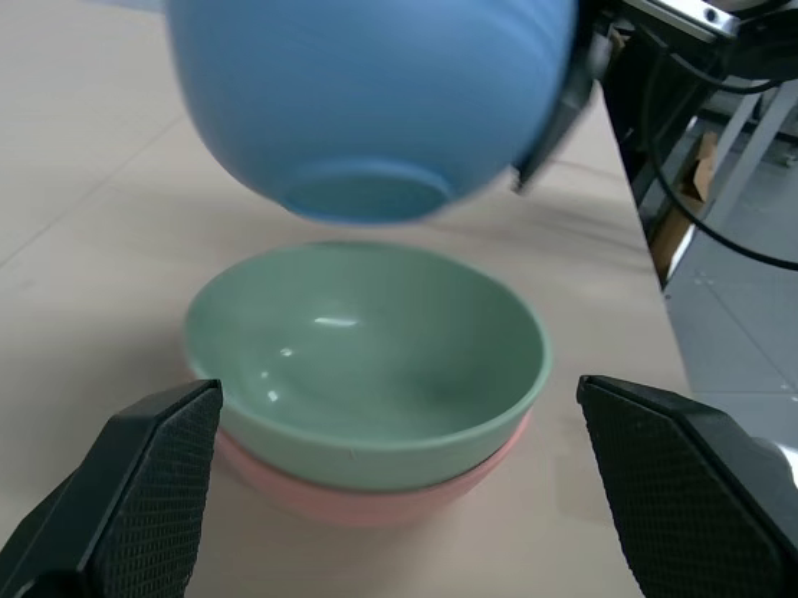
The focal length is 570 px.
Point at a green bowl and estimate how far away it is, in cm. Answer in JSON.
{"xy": [371, 361], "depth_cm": 26.9}
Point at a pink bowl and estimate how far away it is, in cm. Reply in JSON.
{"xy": [364, 496], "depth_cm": 18.0}
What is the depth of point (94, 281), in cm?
32.1
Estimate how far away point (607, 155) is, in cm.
50.5
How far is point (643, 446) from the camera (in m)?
0.082
